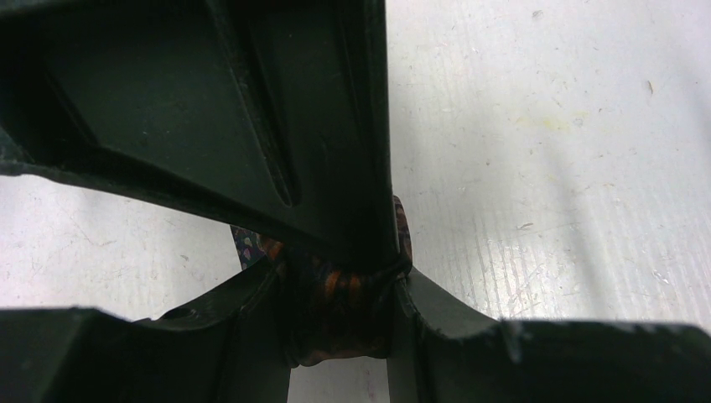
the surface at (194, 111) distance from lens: 69 mm
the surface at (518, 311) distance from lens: 143 mm
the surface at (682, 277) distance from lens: 139 mm
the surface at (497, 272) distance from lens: 146 mm
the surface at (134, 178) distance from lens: 67 mm
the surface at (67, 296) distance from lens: 164 mm
